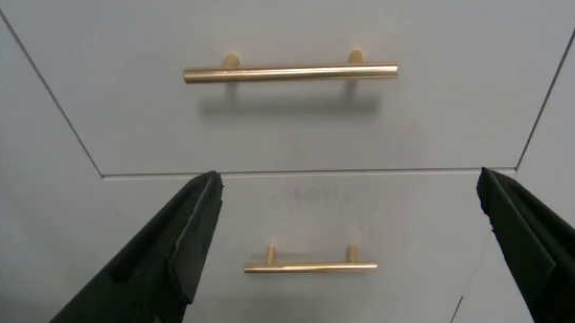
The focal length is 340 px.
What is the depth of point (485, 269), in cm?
43.7
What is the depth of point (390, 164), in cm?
31.3
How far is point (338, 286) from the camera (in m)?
0.456
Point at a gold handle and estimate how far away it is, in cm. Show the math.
Position in the image: (357, 69)
Endpoints: (184, 69), (396, 63)
Span in pixels = √((396 - 184)² + (69 - 63)²) = 212 px
Physical span ≈ 13.8 cm
Distance = focal length × physical span / span in pixels = 340 × 13.8 / 212 = 22.1 cm
